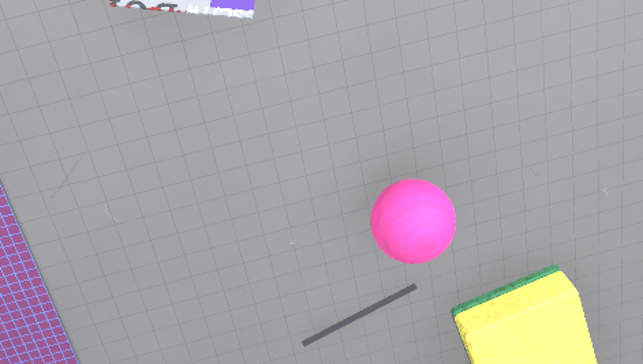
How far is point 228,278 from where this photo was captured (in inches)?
18.05

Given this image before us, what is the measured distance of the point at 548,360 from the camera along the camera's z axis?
0.50 meters

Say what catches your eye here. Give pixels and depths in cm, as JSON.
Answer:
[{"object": "sponge", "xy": [531, 356], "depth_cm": 49.5}, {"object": "ball", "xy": [412, 221], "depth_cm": 41.5}]

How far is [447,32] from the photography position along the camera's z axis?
1.354ft

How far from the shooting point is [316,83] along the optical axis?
0.41m

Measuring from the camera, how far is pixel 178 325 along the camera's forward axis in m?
0.47

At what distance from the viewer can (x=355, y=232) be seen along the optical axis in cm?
46.0

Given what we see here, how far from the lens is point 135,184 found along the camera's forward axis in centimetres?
41.8

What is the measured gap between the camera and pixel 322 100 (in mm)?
417
